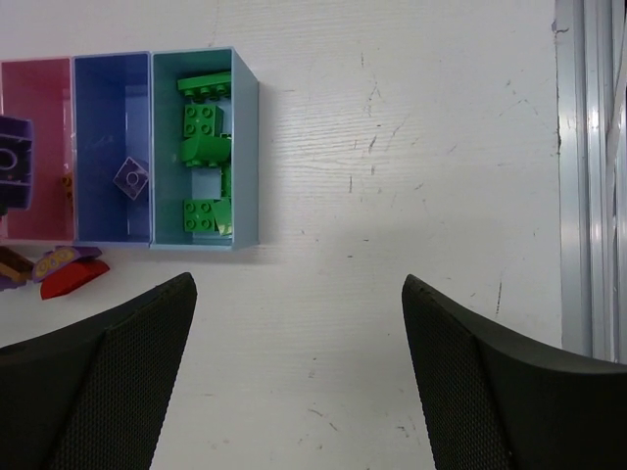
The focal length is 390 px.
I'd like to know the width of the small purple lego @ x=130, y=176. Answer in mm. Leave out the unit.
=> 31
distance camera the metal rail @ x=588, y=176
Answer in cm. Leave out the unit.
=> 35.2
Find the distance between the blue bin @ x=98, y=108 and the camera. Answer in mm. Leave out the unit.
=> 361
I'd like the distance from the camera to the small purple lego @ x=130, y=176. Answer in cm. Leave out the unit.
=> 38.6
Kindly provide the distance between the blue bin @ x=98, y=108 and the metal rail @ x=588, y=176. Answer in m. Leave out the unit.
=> 0.464
